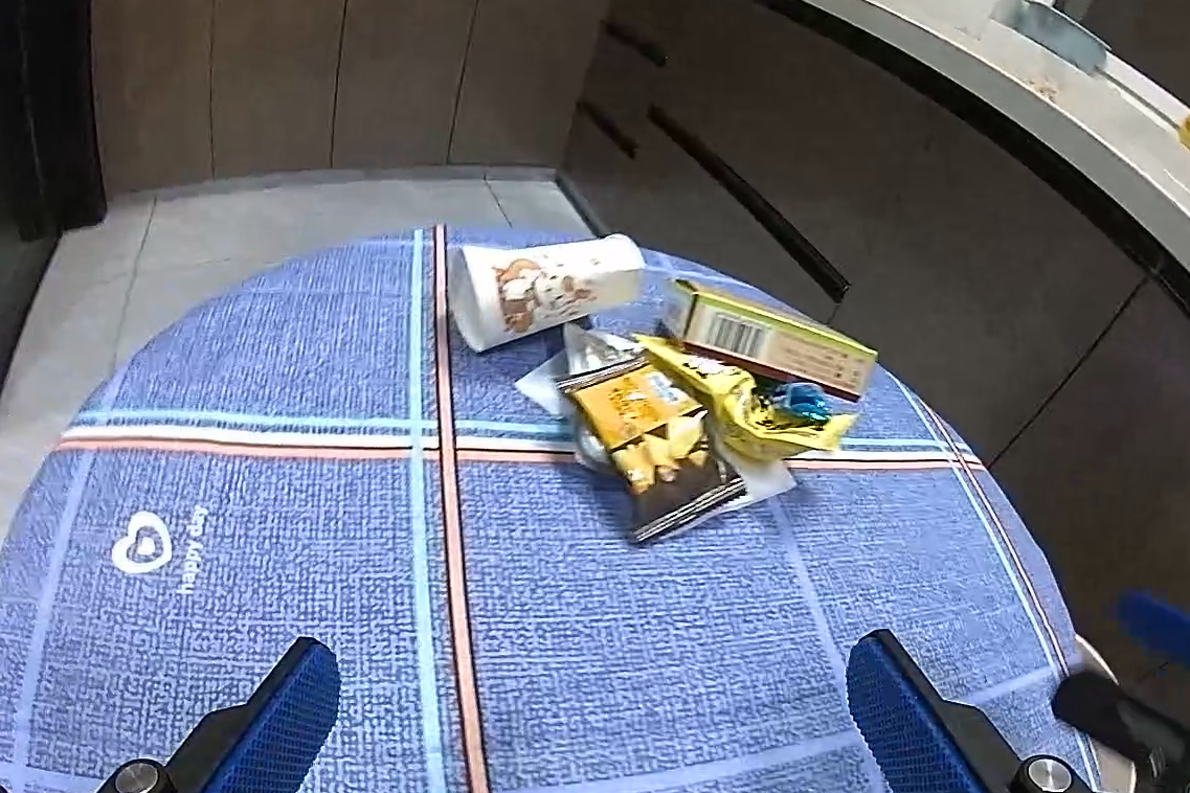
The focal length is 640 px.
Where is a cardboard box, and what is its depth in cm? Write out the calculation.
Location: (781, 344)
Edges: (756, 373), (777, 311)
Span in the image = sqrt((777 - 756)^2 + (373 - 311)^2) = 65 px
True span ≈ 3.4 cm
Depth = focal length * true span / span in the image = 640 * 3.4 / 65 = 33.5 cm
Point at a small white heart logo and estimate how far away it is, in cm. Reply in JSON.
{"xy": [147, 548], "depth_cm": 20.4}
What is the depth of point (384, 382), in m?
0.295
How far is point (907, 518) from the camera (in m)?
0.332
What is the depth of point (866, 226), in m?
0.818
